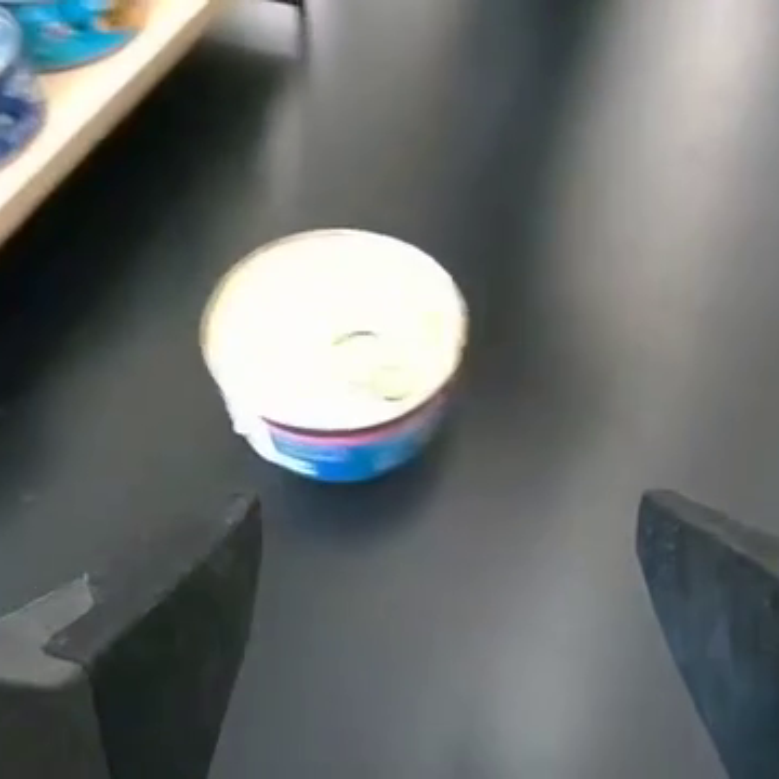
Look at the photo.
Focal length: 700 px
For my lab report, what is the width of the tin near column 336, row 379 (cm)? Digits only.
8.8
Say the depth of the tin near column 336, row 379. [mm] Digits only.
229
